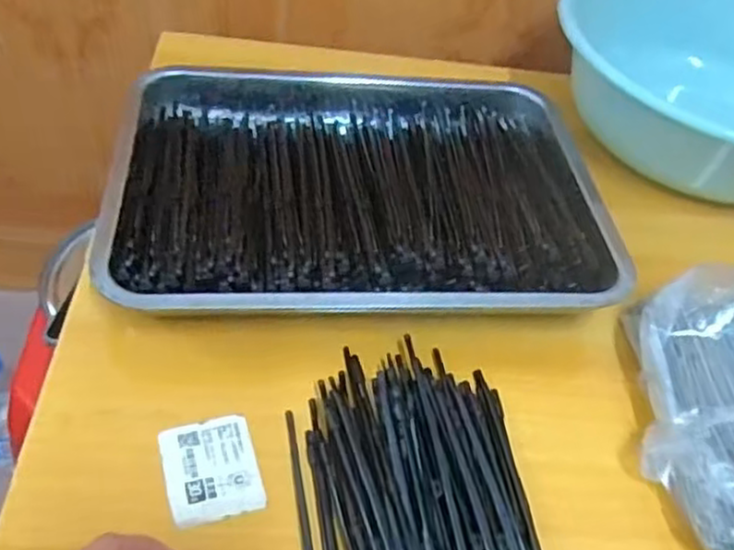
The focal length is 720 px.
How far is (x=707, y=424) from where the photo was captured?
41.3 cm

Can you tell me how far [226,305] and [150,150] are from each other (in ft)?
0.56

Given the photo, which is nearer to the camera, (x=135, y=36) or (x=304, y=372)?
(x=304, y=372)

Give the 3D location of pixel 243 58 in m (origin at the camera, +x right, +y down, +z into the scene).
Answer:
(-0.118, -0.207, 0.689)

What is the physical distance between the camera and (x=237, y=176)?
52.7 centimetres

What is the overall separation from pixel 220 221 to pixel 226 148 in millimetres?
86

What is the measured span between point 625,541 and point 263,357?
23.4 cm

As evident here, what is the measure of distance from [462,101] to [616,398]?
0.29m

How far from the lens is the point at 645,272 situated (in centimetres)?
60.2

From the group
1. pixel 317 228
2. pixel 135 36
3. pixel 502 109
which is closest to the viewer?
pixel 317 228

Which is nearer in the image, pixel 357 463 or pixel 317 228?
pixel 357 463

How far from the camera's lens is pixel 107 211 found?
0.47 meters

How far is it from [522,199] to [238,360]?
0.779 feet

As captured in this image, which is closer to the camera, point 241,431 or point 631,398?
point 241,431

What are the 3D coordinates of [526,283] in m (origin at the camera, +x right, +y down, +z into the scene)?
(0.107, 0.006, 0.482)

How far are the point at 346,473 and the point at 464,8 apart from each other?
1.751 feet

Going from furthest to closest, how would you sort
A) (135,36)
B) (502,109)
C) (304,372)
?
1. (135,36)
2. (502,109)
3. (304,372)

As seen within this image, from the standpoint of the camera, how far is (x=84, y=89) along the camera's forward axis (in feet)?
2.74

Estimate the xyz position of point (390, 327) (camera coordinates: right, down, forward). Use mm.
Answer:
(15, 34, 472)

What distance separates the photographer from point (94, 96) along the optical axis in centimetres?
84.1

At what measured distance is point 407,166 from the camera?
56.2cm

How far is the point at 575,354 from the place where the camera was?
484mm

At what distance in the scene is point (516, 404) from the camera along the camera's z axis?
0.45 m
